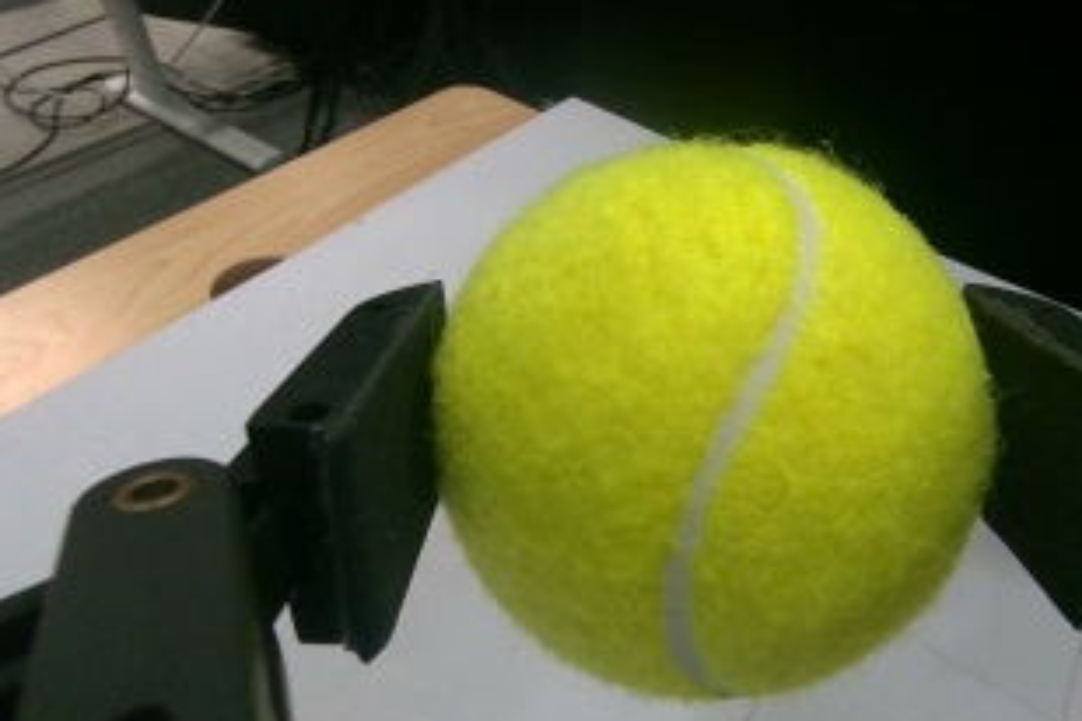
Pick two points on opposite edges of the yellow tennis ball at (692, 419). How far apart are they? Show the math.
Physical size ~ 6.8 cm
Opposite edges: (440, 435), (992, 402)
Apparent size = sqrt((992 - 440)**2 + (435 - 402)**2) = 553 px
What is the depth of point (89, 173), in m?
1.587
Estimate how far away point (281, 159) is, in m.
1.633
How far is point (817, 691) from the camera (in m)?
0.262
